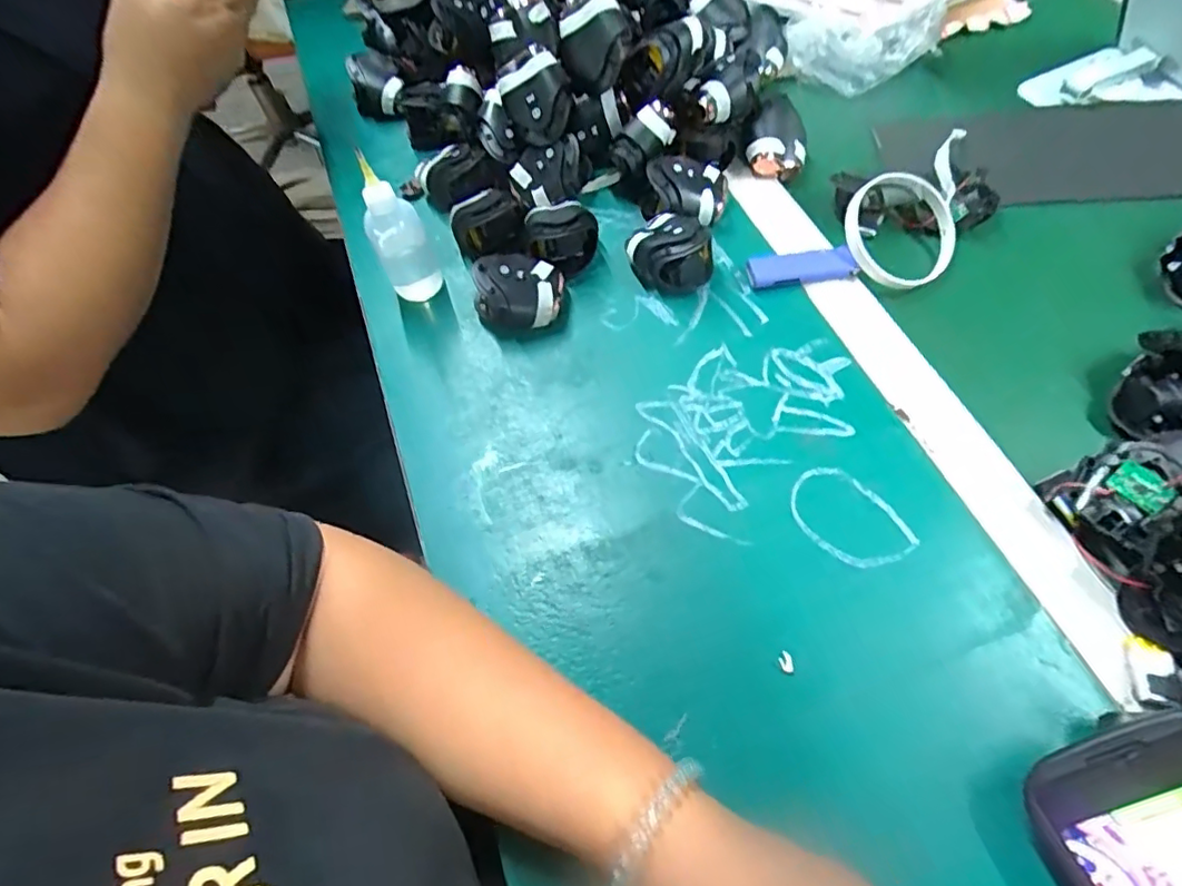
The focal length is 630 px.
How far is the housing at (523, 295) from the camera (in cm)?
44.5
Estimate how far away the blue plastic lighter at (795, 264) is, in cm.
44.9
